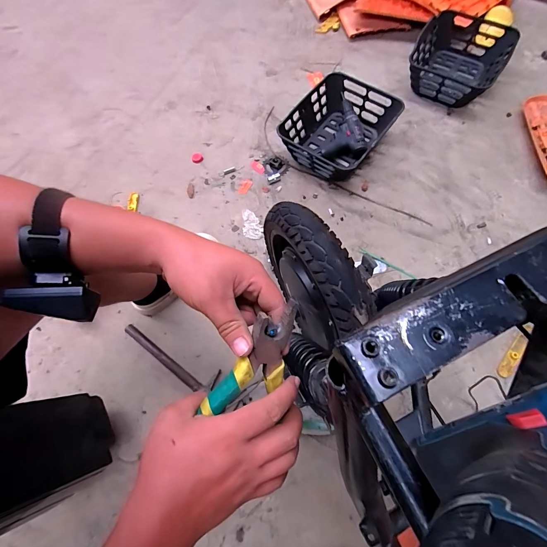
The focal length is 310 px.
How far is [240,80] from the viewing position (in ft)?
3.993

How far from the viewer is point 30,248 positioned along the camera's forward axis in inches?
10.08

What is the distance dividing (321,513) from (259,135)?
1.101 m

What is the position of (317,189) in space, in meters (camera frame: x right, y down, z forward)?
(0.142, -0.268, 0.984)

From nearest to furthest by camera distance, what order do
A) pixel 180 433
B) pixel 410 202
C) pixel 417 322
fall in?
pixel 417 322, pixel 180 433, pixel 410 202

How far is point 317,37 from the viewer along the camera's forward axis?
1330mm

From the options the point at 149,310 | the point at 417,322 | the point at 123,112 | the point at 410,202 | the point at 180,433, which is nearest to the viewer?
the point at 417,322

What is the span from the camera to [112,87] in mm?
1182

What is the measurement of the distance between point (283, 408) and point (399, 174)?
96.7 cm

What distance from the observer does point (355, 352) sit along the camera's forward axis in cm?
15.8

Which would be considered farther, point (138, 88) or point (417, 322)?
point (138, 88)

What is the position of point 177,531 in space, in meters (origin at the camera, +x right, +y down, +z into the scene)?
(-0.071, 0.193, 0.230)

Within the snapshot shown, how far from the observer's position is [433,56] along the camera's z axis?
1.211m

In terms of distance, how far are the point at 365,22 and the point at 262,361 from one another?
5.101ft

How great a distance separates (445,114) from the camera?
3.619 ft

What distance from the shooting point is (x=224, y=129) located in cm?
111.3

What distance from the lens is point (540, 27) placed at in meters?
1.264

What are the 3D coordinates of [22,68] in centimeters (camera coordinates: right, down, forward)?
(-102.5, -83.9, 125.8)

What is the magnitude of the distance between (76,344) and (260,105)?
1.005 metres

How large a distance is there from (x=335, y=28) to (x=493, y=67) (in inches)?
25.60

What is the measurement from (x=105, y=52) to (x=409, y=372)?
5.442ft

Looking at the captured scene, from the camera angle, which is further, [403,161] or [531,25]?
[531,25]

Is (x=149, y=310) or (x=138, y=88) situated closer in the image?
(x=149, y=310)
